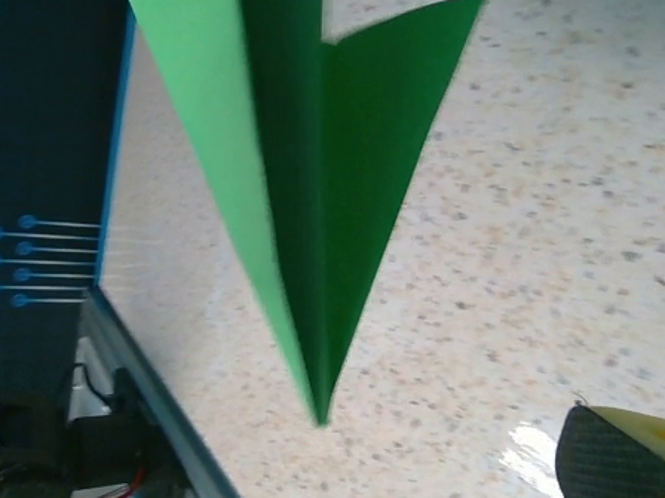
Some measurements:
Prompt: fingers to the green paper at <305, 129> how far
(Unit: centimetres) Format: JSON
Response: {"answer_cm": 5.0}

